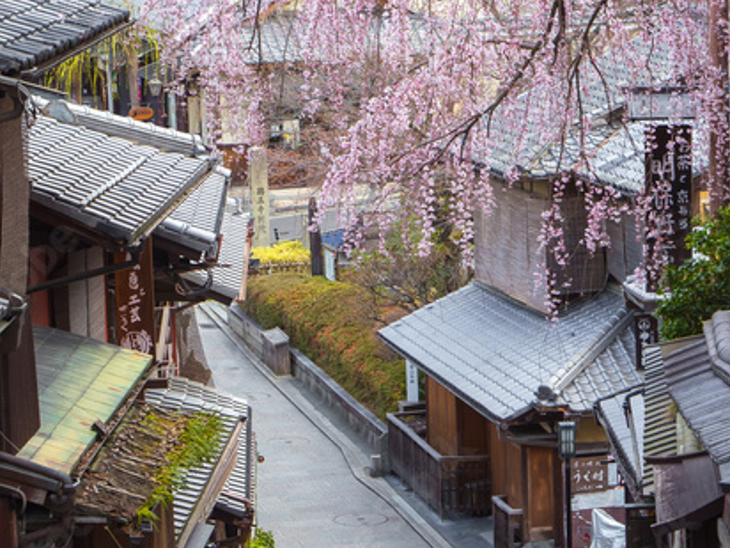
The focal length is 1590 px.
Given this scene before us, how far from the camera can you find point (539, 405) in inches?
1003

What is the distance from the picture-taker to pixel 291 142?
137 feet

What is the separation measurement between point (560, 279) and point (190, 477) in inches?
480

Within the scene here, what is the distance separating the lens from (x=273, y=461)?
119 feet

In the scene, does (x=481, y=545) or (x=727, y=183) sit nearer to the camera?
(x=727, y=183)

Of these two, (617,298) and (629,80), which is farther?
(617,298)

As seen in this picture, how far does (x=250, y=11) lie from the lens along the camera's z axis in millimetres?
15490

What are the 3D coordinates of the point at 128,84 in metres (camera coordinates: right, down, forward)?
(-5.92, -4.76, 40.40)

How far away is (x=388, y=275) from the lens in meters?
36.8

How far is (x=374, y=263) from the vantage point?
122ft

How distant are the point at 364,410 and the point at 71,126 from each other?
18.2 meters

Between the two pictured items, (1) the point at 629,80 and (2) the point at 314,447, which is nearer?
(1) the point at 629,80

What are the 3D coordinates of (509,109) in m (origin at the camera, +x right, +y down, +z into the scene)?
(1.42, -1.62, 15.56)

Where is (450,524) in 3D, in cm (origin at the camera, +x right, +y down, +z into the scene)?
(168, 486, 3075)

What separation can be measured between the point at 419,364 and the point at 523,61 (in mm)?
17807

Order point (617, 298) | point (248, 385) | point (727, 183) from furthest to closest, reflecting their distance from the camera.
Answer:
point (248, 385) → point (617, 298) → point (727, 183)

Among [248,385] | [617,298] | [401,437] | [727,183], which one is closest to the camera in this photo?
[727,183]

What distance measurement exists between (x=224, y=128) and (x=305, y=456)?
2091cm

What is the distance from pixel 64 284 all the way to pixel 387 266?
66.1ft

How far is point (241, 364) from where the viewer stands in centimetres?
4580

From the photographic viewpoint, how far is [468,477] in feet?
102

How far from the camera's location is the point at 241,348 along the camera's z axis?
47759mm

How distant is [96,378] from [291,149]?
82.8ft
